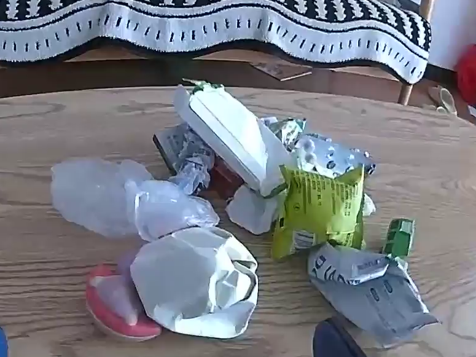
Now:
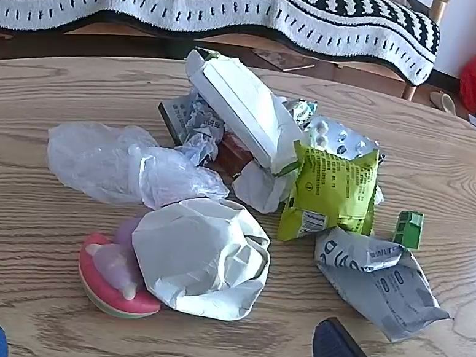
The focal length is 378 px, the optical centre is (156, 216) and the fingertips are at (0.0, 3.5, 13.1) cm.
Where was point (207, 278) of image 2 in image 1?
[201, 301]
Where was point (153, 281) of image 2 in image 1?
[152, 307]
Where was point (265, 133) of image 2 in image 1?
[252, 159]
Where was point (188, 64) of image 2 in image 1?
[176, 98]
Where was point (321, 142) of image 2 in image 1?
[310, 160]
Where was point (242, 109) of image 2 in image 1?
[229, 138]
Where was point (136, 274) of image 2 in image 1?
[137, 302]
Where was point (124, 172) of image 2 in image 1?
[122, 207]
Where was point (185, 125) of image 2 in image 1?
[179, 154]
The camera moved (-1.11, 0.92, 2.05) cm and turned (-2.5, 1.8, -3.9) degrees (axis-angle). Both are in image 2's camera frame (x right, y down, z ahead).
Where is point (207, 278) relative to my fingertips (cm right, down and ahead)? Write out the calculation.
Same point in image 1: (201, 301)
Lens distortion: small
Corrected for the turn = (201, 301) rotated by (2.5, -1.8, 3.9) degrees = (183, 286)
Shift in x = 183 - 207 = -24 px
Pixels from centre = 183 - 156 = 27 px
Depth = (focal length * move right - pixels from centre * move ahead) / shift = (378 * (-1.11) - 27 * 2.05) / (-24) = (-419.58 - 55.35) / (-24) = -474.93 / (-24) = 19.8 cm
Right of the camera = (x - centre x) * depth / focal length = (207 - 156) * 19.8 / 378 = 2.7 cm
Down from the camera = (y - centre y) * depth / focal length = (278 - 216) * 19.8 / 378 = 3.2 cm
Offset = (right, down, depth) - fingertips = (2.7, 3.2, 19.8) - (0.0, 3.5, 13.1) = (2.7, -0.3, 6.7) cm
Would the fingertips close on that exact spot? no
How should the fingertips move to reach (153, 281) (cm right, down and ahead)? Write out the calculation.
Same point in image 1: (152, 307)
Lens distortion: small
Corrected for the turn = (152, 307) rotated by (2.5, -1.8, 3.9) degrees = (135, 289)
Shift in x = 135 - 153 = -18 px
Pixels from centre = 135 - 156 = -21 px
Depth = (focal length * move right - pixels from centre * move ahead) / shift = (378 * (-1.11) - (-21) * 2.05) / (-18) = (-419.58 - (-43.05)) / (-18) = -376.53 / (-18) = 20.9 cm
Right of the camera = (x - centre x) * depth / focal length = (153 - 156) * 20.9 / 378 = -0.2 cm
Down from the camera = (y - centre y) * depth / focal length = (281 - 216) * 20.9 / 378 = 3.6 cm
Offset = (right, down, depth) - fingertips = (-0.2, 3.6, 20.9) - (0.0, 3.5, 13.1) = (-0.2, 0.1, 7.8) cm
Would the fingertips close on that exact spot? no
